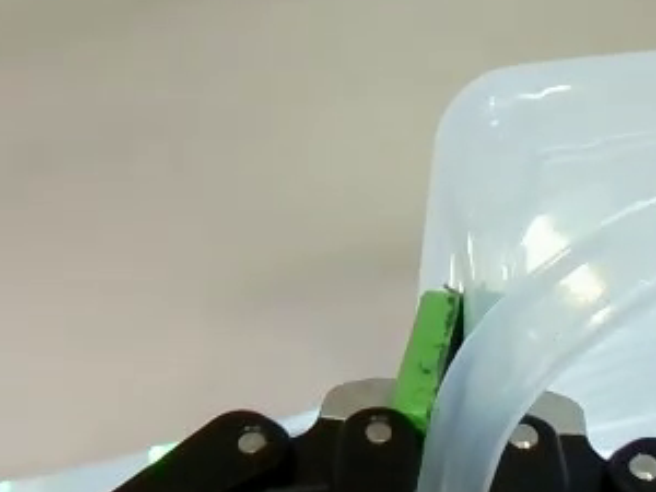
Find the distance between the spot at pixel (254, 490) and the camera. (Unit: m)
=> 0.104m
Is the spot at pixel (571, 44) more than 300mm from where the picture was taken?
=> yes
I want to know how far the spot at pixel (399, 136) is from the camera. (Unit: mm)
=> 388mm
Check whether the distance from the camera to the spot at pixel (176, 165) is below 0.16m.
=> no
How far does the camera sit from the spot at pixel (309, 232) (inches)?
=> 16.2in
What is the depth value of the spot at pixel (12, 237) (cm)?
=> 36.9cm
